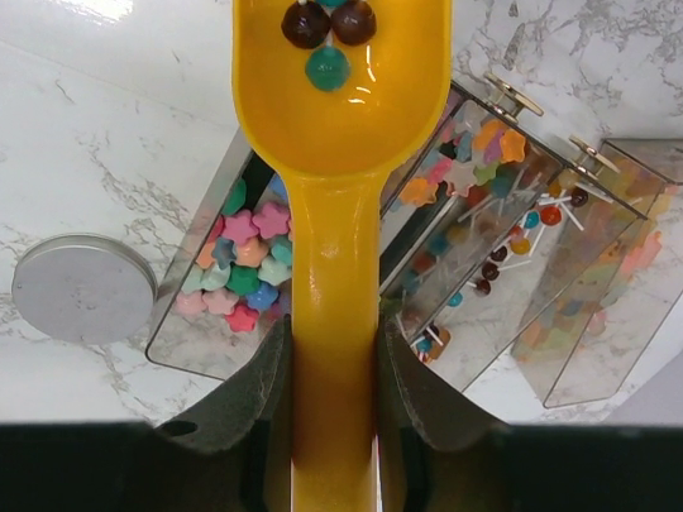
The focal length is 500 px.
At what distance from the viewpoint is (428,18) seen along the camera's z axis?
0.408 feet

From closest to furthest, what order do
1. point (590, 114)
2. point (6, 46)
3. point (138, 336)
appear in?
point (6, 46)
point (590, 114)
point (138, 336)

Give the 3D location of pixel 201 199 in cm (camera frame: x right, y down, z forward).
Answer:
(-8.7, -3.6, 31.0)

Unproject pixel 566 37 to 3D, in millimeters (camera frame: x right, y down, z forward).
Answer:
(136, -133, 298)

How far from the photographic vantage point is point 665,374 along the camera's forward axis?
549 millimetres

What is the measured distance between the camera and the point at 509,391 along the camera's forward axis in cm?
51.4

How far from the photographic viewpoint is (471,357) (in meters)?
0.47

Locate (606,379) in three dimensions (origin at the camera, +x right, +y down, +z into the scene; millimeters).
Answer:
(287, 134, 528)

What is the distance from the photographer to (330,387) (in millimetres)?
124

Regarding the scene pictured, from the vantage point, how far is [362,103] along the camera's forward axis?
13.4 centimetres

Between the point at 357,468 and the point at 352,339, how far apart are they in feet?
0.11

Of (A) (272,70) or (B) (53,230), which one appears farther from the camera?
(B) (53,230)

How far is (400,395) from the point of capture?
3.45 inches

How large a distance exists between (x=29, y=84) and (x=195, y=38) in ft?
0.29

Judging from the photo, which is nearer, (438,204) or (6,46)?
(6,46)

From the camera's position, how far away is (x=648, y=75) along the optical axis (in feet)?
1.07

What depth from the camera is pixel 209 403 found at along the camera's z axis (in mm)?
84

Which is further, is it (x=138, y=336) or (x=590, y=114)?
(x=138, y=336)

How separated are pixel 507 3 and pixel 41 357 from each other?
1.276ft

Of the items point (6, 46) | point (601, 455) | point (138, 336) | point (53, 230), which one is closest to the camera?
point (601, 455)

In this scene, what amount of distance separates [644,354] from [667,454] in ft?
1.95

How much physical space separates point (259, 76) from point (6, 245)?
253 millimetres

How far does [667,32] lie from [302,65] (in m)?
0.29
